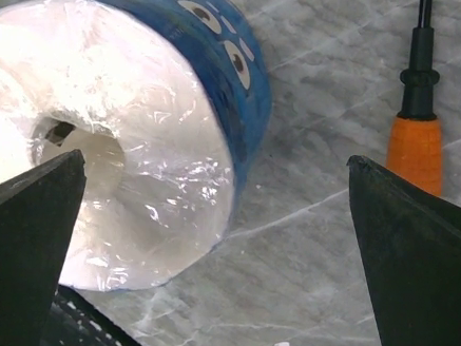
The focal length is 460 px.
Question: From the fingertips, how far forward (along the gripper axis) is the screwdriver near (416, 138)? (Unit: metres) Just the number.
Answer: 0.042

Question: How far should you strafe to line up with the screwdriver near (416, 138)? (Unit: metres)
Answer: right by 0.091

